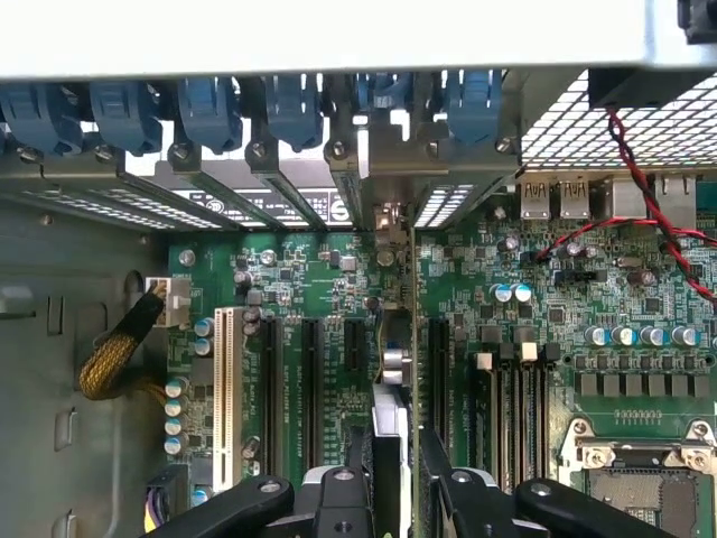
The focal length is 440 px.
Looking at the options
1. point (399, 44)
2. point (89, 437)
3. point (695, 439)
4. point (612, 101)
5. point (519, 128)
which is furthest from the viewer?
point (695, 439)

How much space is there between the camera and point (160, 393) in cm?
21.8

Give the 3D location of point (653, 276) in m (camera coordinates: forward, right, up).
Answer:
(0.199, 0.135, -0.001)

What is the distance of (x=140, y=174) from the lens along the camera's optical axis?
124 millimetres

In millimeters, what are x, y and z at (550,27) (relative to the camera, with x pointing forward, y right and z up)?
(67, 30, 38)

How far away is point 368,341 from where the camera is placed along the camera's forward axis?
21.7cm

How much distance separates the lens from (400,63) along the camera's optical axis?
6.8 centimetres

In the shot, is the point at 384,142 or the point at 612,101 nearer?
the point at 612,101

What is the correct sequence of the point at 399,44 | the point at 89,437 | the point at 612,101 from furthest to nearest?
the point at 89,437 → the point at 612,101 → the point at 399,44

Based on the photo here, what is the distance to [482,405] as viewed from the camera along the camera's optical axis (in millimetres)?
210

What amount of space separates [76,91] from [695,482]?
0.938ft

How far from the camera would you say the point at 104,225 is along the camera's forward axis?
18.3cm

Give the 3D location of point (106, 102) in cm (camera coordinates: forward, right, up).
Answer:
(9.8, -5.6, 3.9)

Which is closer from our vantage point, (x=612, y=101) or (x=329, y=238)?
(x=612, y=101)

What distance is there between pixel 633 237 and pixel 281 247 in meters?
0.172

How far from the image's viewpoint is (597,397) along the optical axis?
0.210 meters

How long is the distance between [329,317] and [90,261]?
0.350ft

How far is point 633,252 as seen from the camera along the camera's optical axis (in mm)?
212

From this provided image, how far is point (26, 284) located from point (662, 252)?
0.872 feet

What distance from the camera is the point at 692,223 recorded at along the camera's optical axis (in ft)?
0.601

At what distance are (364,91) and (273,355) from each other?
145 mm

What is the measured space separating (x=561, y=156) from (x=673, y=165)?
0.051 meters

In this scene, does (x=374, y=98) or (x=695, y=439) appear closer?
(x=374, y=98)
